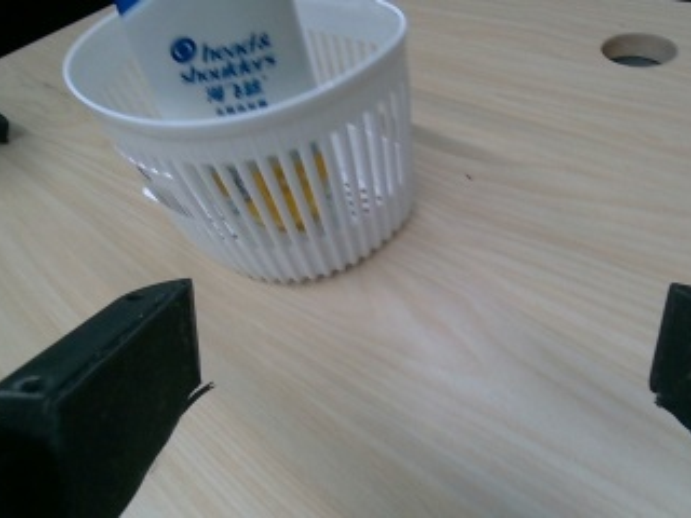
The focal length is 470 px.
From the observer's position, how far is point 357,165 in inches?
7.96

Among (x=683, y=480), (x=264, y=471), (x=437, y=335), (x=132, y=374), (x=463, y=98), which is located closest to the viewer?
(x=132, y=374)

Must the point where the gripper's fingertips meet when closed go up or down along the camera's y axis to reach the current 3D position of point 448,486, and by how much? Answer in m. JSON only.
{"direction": "down", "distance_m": 0.076}

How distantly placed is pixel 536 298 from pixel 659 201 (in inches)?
3.52

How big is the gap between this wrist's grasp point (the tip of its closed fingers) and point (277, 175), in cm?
10.0

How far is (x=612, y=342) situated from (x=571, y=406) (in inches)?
1.38

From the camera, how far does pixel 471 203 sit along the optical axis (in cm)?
25.4

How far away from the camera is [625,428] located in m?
0.17

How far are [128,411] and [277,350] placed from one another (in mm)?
152

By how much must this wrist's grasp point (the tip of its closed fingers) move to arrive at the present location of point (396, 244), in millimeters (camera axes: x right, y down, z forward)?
(11, -14, 135)

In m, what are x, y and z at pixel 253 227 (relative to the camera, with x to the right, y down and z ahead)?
(-0.039, -0.014, 0.206)

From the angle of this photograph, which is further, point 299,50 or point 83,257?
point 83,257

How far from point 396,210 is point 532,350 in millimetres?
91

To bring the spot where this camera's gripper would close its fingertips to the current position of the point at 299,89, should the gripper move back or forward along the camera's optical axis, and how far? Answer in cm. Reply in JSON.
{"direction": "forward", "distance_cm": 6.0}

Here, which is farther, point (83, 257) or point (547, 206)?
point (83, 257)

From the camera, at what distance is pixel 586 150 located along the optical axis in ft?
0.86

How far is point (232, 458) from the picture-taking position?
0.631 feet

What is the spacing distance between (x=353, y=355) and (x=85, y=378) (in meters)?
0.15

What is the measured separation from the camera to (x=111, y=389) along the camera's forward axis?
0.07 meters

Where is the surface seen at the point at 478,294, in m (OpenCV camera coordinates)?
(0.063, 0.017, 0.217)

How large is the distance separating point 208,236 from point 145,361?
15.7 centimetres

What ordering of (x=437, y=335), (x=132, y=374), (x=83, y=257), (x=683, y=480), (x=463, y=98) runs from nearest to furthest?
(x=132, y=374) < (x=683, y=480) < (x=437, y=335) < (x=83, y=257) < (x=463, y=98)

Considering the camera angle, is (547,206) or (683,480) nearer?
(683,480)

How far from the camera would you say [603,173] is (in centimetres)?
24.8

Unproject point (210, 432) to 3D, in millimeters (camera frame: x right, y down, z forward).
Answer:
(-56, 73, 201)

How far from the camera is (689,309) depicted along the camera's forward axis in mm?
76

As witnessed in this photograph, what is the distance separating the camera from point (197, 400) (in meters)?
0.21
